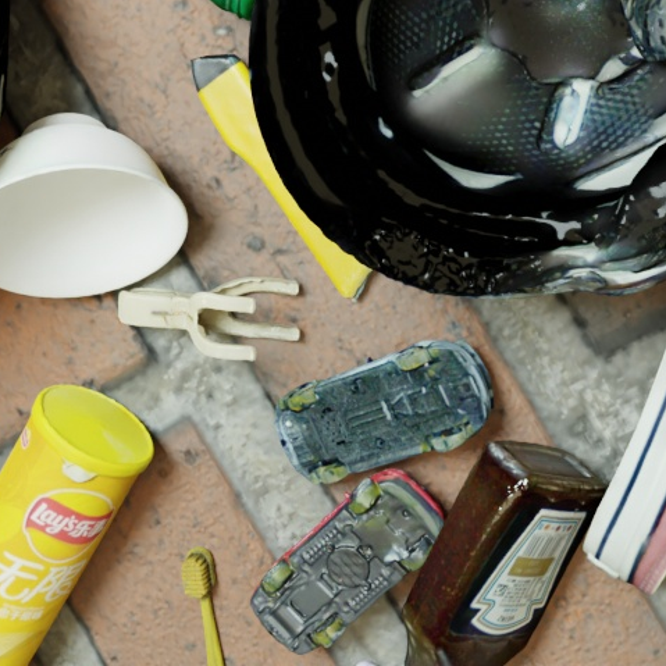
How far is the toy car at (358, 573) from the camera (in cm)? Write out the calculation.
Edges: (270, 634), (424, 490)
True size parallel to the image plane ≈ 11.3 cm
Size in pixels = √((424 - 270)² + (634 - 490)²) = 211 px
Focal length ≈ 1280 px
Depth = focal length × true size / size in pixels = 1280 × 11.3 / 211 = 68.5 cm
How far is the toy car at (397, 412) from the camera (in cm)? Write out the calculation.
Edges: (283, 447), (490, 377)
True size parallel to the image plane ≈ 11.5 cm
Size in pixels = √((490 - 283)² + (447 - 377)²) = 219 px
Depth = focal length × true size / size in pixels = 1280 × 11.5 / 219 = 67.2 cm
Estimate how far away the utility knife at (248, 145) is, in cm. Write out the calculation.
Edges: (206, 55), (353, 299)
True size parallel to the image plane ≈ 15.2 cm
Size in pixels = √((353 - 206)² + (299 - 55)²) = 285 px
Depth = focal length × true size / size in pixels = 1280 × 15.2 / 285 = 68.3 cm
